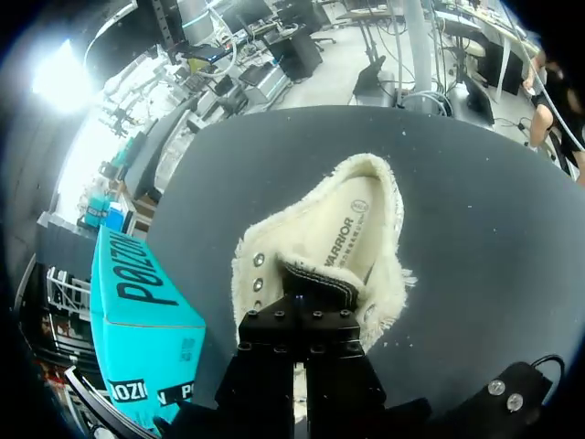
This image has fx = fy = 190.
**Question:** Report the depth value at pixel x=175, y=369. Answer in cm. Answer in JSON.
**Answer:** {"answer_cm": 18.1}

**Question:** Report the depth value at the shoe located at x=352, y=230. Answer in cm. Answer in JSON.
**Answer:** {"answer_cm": 15.7}

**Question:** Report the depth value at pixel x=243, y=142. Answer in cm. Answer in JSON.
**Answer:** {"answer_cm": 33.6}

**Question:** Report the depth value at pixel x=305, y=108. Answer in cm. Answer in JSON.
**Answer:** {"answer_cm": 29.2}

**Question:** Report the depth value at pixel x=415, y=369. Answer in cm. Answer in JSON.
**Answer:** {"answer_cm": 11.7}

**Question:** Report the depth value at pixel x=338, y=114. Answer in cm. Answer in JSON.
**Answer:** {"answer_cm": 25.4}

